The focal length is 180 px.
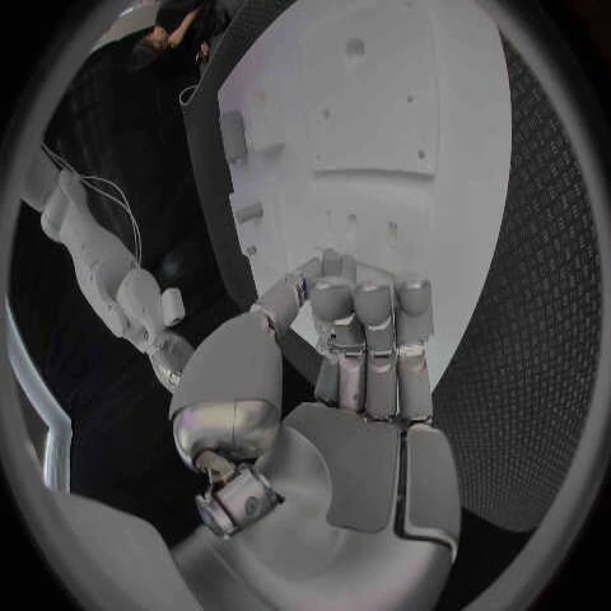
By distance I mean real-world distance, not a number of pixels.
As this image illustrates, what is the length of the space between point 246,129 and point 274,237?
0.13 meters

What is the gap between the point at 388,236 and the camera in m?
0.12

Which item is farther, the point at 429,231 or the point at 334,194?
the point at 334,194

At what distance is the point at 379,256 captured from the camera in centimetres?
13.9

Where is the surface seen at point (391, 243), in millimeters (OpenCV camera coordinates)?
(67, -40, 126)

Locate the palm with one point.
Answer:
[368, 467]

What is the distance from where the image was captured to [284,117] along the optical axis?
143mm

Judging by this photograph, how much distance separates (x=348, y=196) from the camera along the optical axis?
137mm

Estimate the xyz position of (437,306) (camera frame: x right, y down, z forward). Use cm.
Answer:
(10.9, 0.0, 12.3)

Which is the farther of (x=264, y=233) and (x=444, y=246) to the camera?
(x=264, y=233)

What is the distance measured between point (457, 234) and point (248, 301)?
50.4 centimetres

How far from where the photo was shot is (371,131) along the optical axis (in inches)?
3.82

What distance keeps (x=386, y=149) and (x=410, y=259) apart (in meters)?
0.07

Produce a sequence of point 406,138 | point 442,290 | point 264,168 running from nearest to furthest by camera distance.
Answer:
point 406,138
point 442,290
point 264,168

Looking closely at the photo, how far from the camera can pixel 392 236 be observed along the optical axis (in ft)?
0.40

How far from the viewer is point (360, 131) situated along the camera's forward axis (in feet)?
0.34

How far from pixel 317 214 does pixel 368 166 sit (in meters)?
0.07

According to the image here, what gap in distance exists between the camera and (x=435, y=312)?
4.87 inches
